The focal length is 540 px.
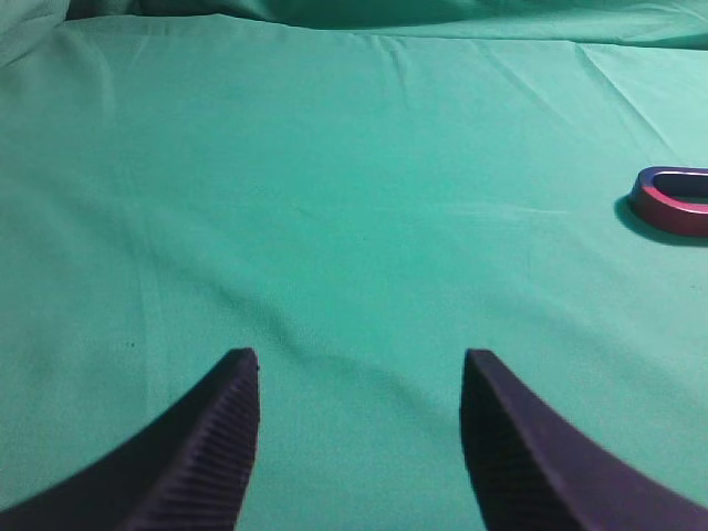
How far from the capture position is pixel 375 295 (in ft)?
0.922

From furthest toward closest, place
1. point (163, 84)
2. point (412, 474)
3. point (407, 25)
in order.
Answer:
point (407, 25), point (163, 84), point (412, 474)

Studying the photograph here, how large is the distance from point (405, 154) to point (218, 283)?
0.581ft

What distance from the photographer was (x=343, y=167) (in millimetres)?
375

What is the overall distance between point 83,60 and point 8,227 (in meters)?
0.242

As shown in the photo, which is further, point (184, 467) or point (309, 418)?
point (309, 418)

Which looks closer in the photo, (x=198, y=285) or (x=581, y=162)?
(x=198, y=285)

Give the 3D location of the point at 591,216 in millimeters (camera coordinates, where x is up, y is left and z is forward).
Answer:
(20, -149, 344)

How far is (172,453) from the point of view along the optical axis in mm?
78

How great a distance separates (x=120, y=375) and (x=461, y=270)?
0.581 ft

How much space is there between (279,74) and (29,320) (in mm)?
309

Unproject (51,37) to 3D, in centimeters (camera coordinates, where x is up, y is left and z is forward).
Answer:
(20.0, 28.7, 52.2)

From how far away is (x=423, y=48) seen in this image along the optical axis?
55.1cm

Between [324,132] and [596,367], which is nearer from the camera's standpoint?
[596,367]

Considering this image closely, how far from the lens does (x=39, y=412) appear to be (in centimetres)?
22.0

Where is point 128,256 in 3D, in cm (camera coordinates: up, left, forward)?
(-0.5, 12.1, 29.4)

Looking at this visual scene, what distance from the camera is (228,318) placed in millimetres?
264

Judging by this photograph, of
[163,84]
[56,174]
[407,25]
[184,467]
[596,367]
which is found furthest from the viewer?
[407,25]

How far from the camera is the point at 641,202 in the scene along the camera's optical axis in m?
0.343

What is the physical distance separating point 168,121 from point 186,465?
0.375m

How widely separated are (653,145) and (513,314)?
0.774 feet

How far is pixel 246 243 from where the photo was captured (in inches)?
12.10

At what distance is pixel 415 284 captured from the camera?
0.949 ft
